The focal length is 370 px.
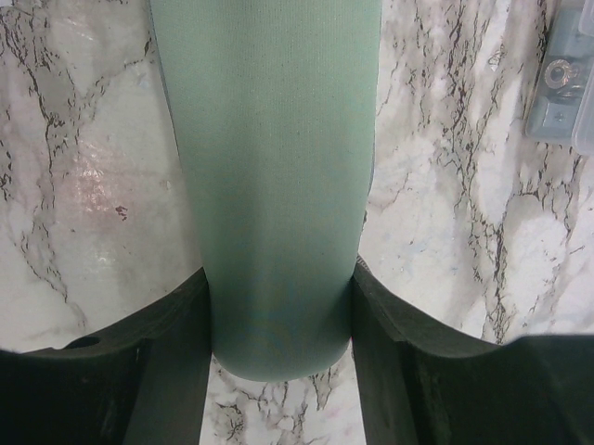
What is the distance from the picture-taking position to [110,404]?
6.1cm

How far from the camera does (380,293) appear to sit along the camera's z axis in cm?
10.8

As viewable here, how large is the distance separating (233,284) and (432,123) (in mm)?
122

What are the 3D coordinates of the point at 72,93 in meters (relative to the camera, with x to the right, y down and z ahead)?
(-0.086, -0.050, 0.136)

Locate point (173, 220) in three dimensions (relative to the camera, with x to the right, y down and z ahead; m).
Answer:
(-0.055, -0.002, 0.160)

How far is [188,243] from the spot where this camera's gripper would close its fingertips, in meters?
0.048

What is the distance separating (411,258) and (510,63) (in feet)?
0.352

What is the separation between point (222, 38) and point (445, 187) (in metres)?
0.134

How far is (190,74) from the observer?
0.107 metres

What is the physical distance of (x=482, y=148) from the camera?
0.186m

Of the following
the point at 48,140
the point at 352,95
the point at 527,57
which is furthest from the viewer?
the point at 527,57

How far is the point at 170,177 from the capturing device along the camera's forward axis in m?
0.154

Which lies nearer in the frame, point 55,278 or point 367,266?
point 55,278

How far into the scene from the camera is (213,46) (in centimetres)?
10.3

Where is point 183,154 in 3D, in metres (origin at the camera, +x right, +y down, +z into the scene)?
(-0.038, -0.023, 0.119)

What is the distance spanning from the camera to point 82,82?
13.6 centimetres

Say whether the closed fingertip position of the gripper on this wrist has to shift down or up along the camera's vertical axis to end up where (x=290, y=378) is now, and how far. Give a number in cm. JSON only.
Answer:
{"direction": "down", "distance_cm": 3.8}

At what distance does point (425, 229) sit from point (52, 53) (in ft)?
0.591

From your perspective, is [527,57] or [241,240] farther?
[527,57]

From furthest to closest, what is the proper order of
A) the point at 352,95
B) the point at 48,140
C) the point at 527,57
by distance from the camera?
the point at 527,57
the point at 48,140
the point at 352,95

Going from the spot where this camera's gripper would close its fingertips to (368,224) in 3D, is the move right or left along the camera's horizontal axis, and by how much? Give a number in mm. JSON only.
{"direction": "right", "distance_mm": 41}

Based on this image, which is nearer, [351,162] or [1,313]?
[351,162]

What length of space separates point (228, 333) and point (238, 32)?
0.315 feet

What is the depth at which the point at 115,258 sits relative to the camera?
0.158 meters

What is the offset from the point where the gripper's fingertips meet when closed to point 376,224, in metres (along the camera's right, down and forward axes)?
(0.045, -0.019, 0.035)

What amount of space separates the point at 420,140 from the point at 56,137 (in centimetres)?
15.7

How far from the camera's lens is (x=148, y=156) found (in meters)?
0.149
